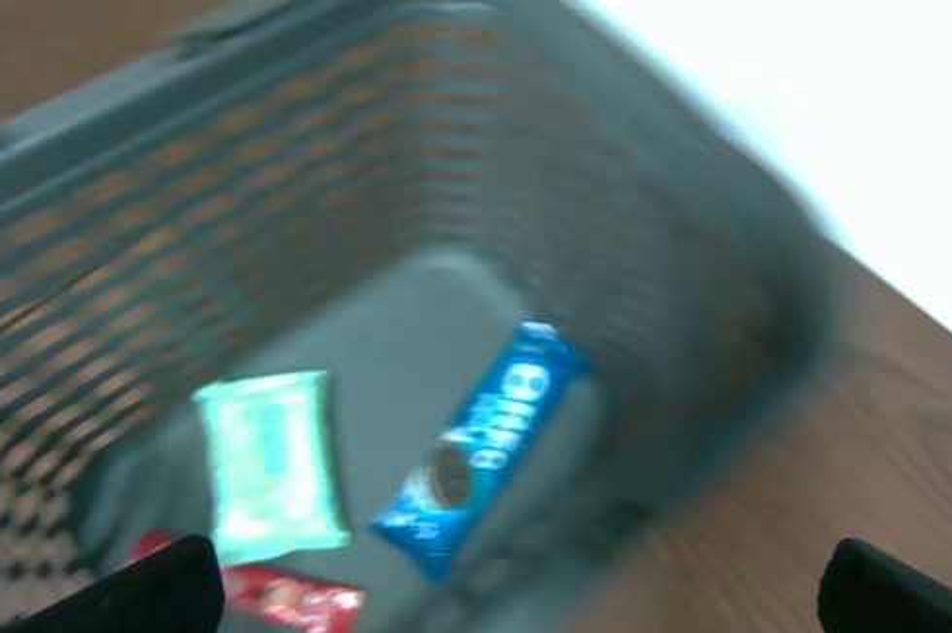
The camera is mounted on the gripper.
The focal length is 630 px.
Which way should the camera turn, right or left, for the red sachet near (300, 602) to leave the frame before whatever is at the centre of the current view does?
Right
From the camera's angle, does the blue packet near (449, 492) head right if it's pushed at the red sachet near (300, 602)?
No
